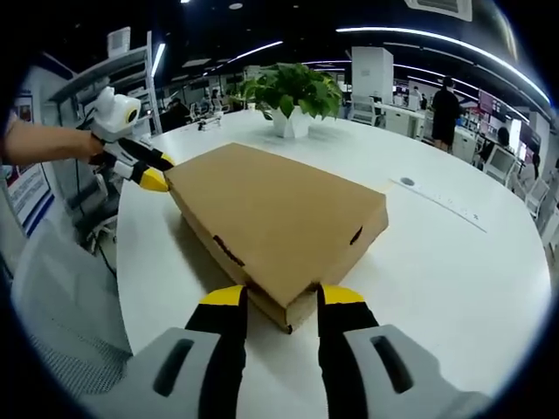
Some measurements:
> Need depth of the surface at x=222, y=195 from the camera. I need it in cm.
19.0 cm
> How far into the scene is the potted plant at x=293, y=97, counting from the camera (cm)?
53.1 cm
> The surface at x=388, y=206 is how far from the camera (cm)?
30.4 cm
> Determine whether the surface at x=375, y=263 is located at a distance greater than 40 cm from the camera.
no
